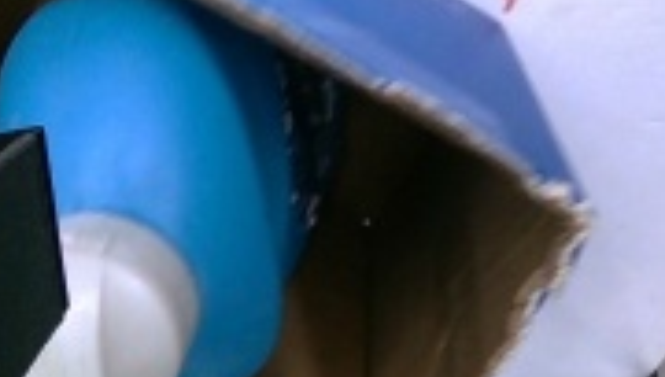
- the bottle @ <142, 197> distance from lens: 13.7 cm
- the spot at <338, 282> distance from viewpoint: 27.2 cm
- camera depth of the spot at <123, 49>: 14.3 cm
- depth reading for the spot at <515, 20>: 29.5 cm
